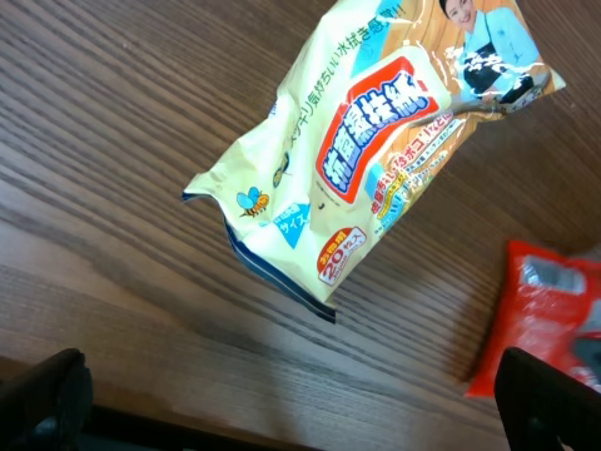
Looking through the camera, the point at [486, 267] is about 33.0 centimeters away.
Measured point to point, the point at [219, 318] and the red packet at pixel [564, 312] are 28.5 centimeters apart.
The red packet at pixel [564, 312] lies at roughly 34.2 centimeters from the camera.
The image puts the point at [83, 219] at a depth of 23.3 centimeters.
Measured from the camera, the point at [88, 28] is 19.7 centimeters away.
The estimated depth of the point at [1, 189] from the camera is 21.6 centimeters.
